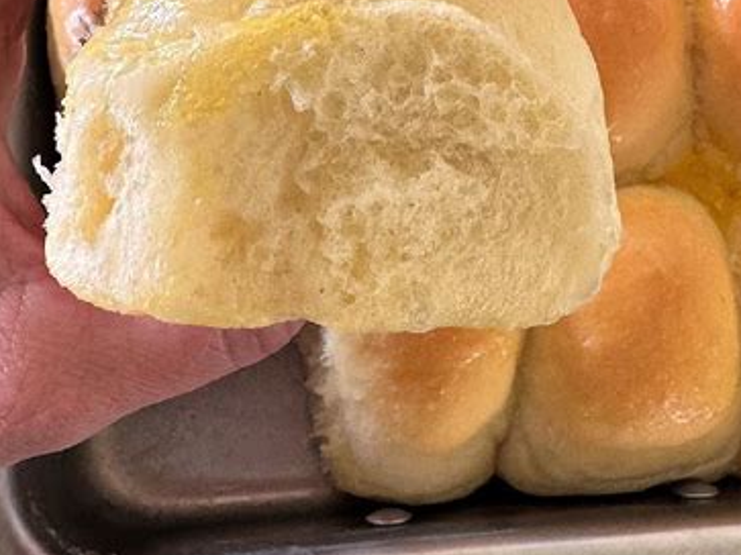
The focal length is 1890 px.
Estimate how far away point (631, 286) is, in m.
0.385
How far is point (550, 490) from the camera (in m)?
0.395
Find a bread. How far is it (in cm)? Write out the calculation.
Position in the image: (333, 115)
Edges: (60, 123), (599, 107)
Size in the image = sqrt((599 - 60)^2 + (123 - 107)^2) = 539 px
Real size: about 7.8 cm
Distance from the camera = focal length * real size / size in the image = 1890 * 7.8 / 539 = 27.4 cm
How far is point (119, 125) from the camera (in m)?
0.274
